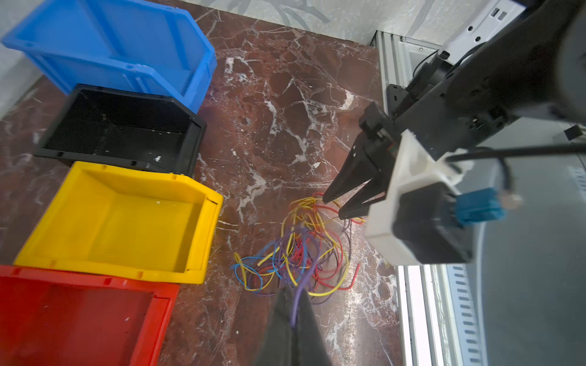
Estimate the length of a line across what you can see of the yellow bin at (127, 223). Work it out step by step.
Physical size ≈ 12.3 cm
Edges: (113, 275), (126, 168)
Size in pixels = √((126 − 113)² + (275 − 168)²) = 108 px
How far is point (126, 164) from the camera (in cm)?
27.0
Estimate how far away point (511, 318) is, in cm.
33.6
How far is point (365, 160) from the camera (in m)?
0.176
